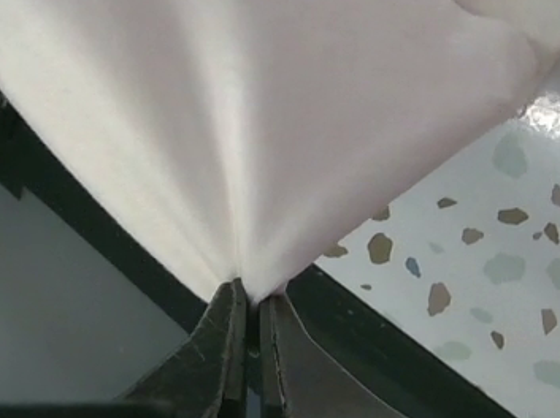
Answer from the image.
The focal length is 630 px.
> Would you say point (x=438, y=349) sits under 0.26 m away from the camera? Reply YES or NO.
NO
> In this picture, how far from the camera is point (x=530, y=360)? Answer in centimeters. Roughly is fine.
32 cm
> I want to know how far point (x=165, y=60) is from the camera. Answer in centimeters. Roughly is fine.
15 cm
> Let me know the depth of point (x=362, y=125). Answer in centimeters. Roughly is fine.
16 cm
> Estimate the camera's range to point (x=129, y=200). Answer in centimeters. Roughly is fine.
15 cm
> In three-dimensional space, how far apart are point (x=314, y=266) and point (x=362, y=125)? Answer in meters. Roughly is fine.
0.22 m
